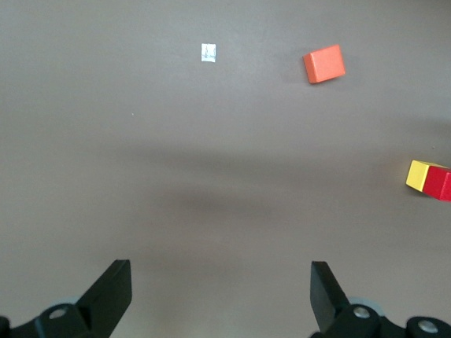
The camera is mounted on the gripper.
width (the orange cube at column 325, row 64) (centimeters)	6
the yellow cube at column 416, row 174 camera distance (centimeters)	56
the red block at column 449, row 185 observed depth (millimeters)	485
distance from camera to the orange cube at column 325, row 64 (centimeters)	50
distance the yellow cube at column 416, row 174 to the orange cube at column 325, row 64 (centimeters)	27
